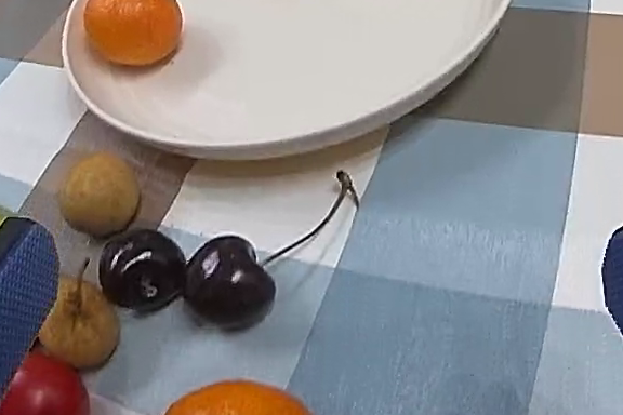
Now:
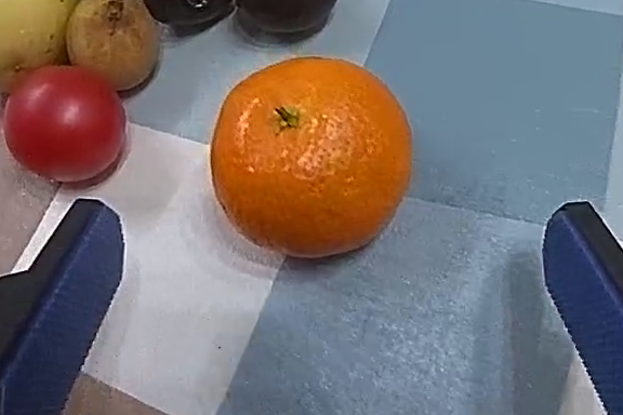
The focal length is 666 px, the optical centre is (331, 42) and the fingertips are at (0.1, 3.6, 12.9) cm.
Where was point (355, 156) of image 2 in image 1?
out of view
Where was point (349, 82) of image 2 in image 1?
[270, 409]
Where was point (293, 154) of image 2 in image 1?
out of view
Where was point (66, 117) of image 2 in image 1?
[35, 402]
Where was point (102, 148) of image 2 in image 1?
out of view
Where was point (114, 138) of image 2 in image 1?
out of view
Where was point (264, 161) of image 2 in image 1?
out of view
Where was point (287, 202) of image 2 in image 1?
out of view
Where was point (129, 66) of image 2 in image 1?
[89, 354]
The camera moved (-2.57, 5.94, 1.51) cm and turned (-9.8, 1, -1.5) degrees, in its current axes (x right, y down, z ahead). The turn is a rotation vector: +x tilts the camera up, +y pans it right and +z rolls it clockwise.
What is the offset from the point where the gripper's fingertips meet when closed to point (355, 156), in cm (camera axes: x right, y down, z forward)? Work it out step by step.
Match in image 1: out of view, so can't triangulate
Depth ≈ 13.9 cm
Right of the camera = (x - centre x) * depth / focal length = (355 - 331) * 13.9 / 666 = 0.5 cm
Down from the camera = (y - centre y) * depth / focal length = (156 - 42) * 13.9 / 666 = 2.4 cm
Offset = (right, down, depth) - fingertips = (0.5, 2.4, 13.9) - (0.1, 3.6, 12.9) = (0.4, -1.2, 1.0) cm
Is that point where the fingertips would close? maybe
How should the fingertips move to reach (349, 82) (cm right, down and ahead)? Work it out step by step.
Match in image 1: (270, 409)
Lens distortion: too large to triangulate
Depth ≈ 14.9 cm
Right of the camera = (x - centre x) * depth / focal length = (349 - 331) * 14.9 / 666 = 0.4 cm
Down from the camera = (y - centre y) * depth / focal length = (82 - 42) * 14.9 / 666 = 0.9 cm
Offset = (right, down, depth) - fingertips = (0.4, 0.9, 14.9) - (0.1, 3.6, 12.9) = (0.3, -2.7, 2.0) cm
Is that point where the fingertips would close? no
